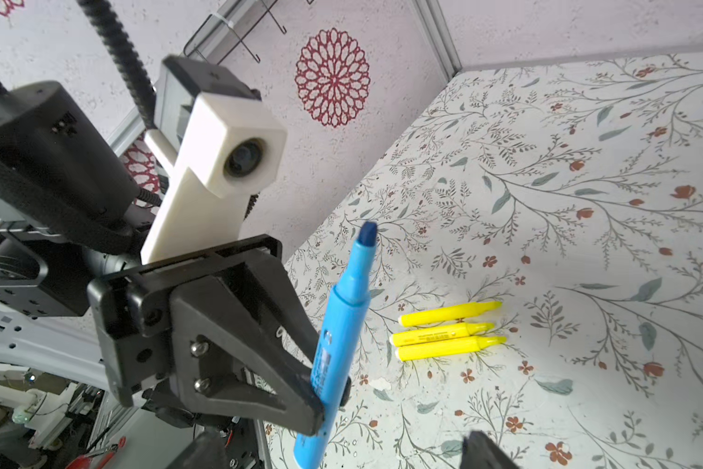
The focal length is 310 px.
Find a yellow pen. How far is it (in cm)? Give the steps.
Position in the image: (465, 345)
Edges: (397, 355), (506, 339)
Size in the image = sqrt((506 - 397)^2 + (355 - 339)^2) = 110 px
Actual size ≈ 11.9 cm
Distance = focal length * actual size / size in the image = 310 * 11.9 / 110 = 33.5 cm
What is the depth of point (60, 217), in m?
0.148
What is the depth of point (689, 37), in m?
0.392
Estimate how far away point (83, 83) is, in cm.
52.5
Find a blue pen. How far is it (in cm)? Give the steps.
Position in the image: (348, 300)
Edges: (319, 341), (354, 350)
Size in the image = sqrt((354 - 319)^2 + (350 - 341)^2) = 36 px
Actual size ≈ 1.3 cm
Distance = focal length * actual size / size in the image = 310 * 1.3 / 36 = 11.2 cm
